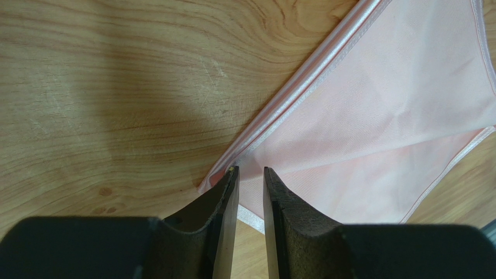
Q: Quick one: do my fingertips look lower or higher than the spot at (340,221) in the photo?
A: In the photo, the fingertips appear higher than the spot at (340,221).
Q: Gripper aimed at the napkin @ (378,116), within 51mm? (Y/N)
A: N
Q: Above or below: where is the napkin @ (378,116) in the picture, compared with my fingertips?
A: The napkin @ (378,116) appears above the fingertips in the picture.
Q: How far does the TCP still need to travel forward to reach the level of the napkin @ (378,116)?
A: Looks like 6.3cm.
